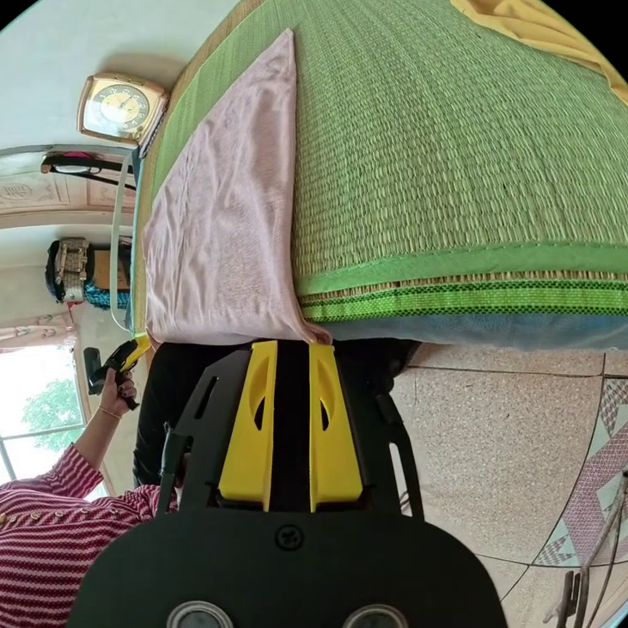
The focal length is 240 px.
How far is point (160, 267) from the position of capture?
0.491m

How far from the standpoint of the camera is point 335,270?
0.166m

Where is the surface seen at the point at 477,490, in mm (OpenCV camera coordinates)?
(514, 497, 501)

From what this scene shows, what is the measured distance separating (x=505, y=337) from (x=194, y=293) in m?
0.364

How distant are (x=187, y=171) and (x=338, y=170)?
1.360 feet

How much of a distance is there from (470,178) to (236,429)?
16.7 cm

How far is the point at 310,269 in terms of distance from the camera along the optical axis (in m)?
0.182

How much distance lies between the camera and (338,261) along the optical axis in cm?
16.6

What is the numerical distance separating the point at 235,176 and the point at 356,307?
222 mm

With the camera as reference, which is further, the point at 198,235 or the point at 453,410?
the point at 453,410

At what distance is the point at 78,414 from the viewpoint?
6.253 ft

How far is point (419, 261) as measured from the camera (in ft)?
0.420

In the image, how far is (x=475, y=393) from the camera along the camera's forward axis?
21.83 inches

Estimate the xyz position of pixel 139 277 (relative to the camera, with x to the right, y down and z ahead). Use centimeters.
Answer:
(-63.1, -15.5, 73.9)

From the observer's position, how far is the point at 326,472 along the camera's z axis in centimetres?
6.0

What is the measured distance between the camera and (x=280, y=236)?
19.1 centimetres

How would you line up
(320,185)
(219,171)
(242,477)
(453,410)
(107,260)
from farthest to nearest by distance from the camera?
1. (107,260)
2. (453,410)
3. (219,171)
4. (320,185)
5. (242,477)

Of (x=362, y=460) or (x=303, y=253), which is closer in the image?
(x=362, y=460)

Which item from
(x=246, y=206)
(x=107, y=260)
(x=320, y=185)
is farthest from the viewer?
(x=107, y=260)

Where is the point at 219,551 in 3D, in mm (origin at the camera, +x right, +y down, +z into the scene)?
(-19, 49, 32)

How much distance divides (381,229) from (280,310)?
0.098 metres

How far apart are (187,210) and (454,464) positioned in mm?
934

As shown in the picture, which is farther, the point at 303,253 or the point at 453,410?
the point at 453,410
